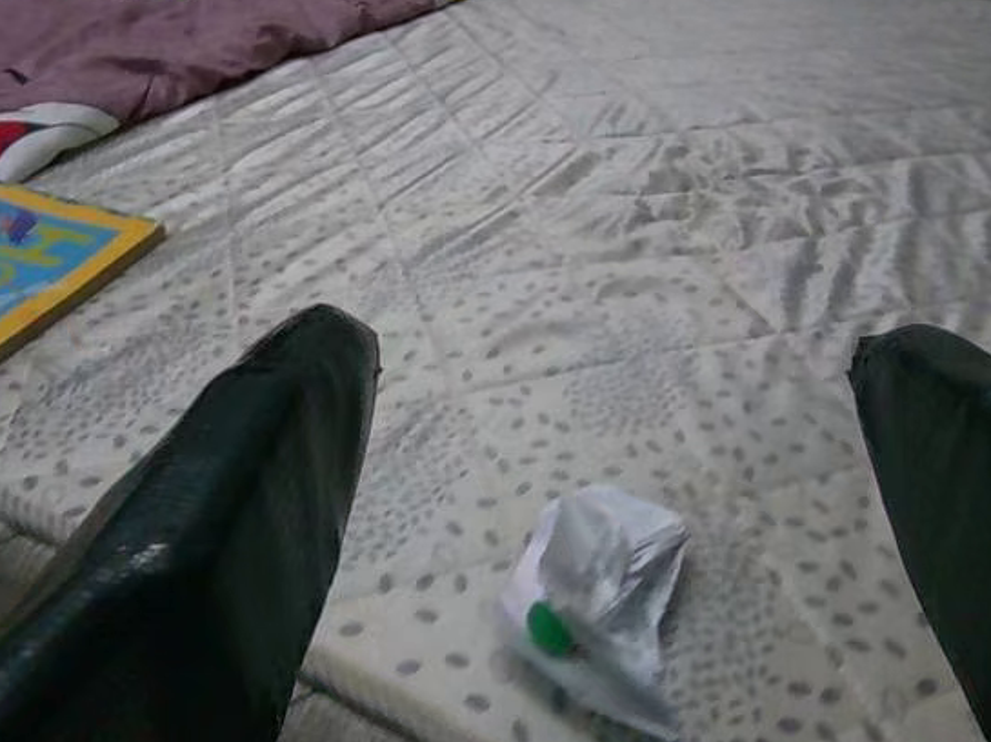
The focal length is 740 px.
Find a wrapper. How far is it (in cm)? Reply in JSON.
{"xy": [599, 588], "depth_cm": 27.6}
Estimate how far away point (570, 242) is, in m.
0.499
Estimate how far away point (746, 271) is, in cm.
48.2
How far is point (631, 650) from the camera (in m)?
0.260
